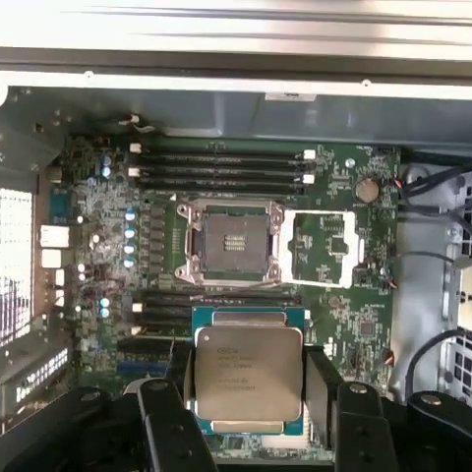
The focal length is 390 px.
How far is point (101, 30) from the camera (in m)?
0.193
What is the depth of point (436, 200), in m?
0.360
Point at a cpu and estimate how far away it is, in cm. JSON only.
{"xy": [248, 371], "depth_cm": 15.4}
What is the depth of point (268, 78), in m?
0.193
